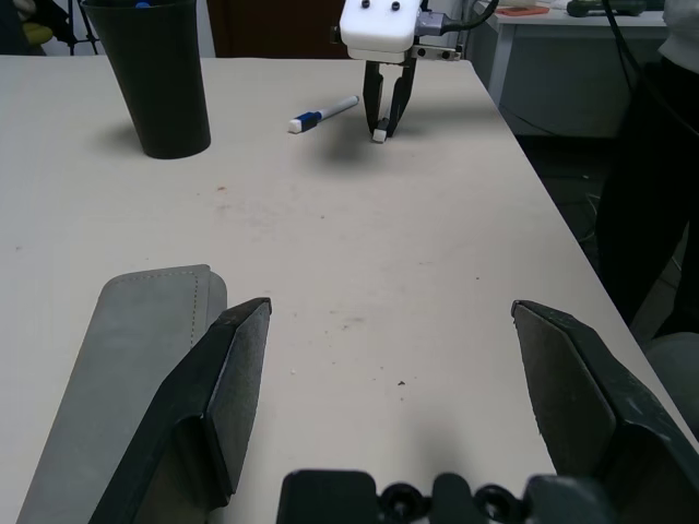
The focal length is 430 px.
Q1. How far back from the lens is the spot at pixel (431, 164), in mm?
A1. 358 mm

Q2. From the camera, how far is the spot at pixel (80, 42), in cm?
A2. 193 cm

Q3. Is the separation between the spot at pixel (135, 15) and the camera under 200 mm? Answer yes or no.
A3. No

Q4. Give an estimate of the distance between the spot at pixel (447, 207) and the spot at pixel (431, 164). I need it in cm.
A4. 7 cm

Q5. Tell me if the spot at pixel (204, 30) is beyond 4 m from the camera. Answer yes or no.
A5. No

